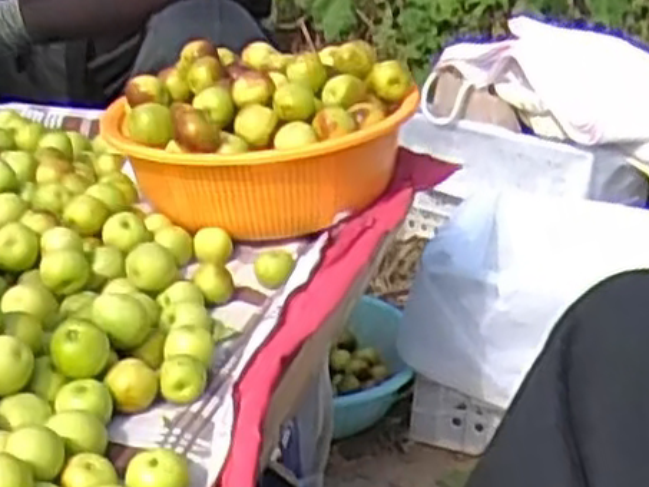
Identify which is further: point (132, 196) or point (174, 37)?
point (174, 37)

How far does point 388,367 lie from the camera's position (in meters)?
1.252

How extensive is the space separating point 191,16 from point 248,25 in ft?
0.350

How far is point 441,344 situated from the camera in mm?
1107

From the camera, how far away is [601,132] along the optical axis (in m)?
1.505

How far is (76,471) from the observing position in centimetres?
49.3

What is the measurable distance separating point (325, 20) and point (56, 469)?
6.072 ft

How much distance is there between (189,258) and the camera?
780mm

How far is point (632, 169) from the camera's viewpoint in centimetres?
157.6

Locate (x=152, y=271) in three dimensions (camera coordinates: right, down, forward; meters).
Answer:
(-0.116, 0.019, 0.664)

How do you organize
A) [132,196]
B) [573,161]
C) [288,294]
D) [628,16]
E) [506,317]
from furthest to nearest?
[628,16]
[573,161]
[506,317]
[132,196]
[288,294]

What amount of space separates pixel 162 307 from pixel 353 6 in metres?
1.732

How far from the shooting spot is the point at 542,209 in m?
1.359

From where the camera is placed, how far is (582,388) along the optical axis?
51.6 cm

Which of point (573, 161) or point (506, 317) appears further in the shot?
point (573, 161)

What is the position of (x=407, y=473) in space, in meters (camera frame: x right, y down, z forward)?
(0.094, 0.262, 1.122)

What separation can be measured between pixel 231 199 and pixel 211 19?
47.6 cm

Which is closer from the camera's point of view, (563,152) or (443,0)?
(563,152)

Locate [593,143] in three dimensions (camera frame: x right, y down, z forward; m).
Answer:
(0.409, -0.151, 1.506)

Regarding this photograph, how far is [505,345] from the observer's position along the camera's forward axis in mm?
1063

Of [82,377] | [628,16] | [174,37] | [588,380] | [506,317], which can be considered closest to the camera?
[588,380]

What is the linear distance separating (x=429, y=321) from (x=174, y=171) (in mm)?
456

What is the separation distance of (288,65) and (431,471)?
1.778 feet
